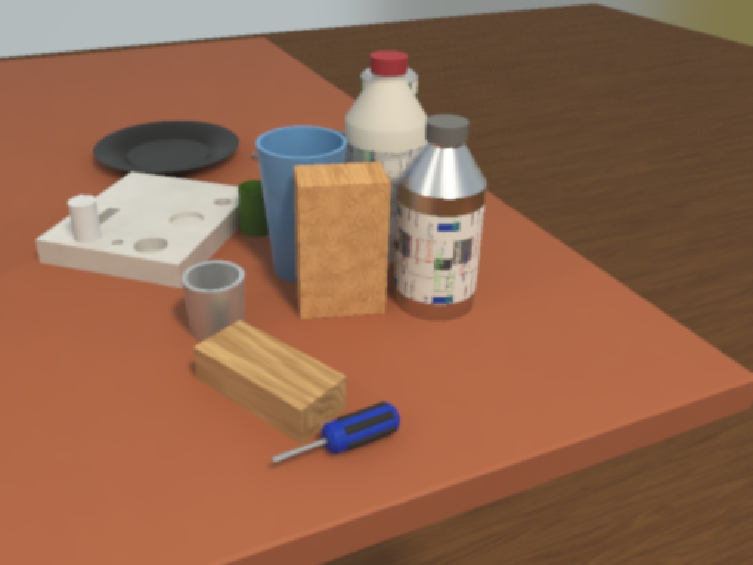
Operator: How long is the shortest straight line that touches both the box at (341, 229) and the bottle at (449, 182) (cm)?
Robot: 1.0 cm
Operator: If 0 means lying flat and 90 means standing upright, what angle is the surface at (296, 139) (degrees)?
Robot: 85°
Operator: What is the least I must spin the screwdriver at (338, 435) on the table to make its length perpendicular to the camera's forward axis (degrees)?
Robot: 31°
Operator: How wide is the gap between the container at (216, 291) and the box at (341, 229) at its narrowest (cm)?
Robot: 4.1 cm
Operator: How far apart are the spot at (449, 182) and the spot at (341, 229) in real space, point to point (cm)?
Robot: 8.4 cm
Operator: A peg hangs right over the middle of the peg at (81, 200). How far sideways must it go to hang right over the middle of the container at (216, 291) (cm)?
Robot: 16.1 cm
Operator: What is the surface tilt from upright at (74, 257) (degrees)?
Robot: 0°
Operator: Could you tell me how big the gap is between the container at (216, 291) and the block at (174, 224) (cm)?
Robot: 4.7 cm
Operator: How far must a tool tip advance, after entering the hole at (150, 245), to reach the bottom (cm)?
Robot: 1.2 cm
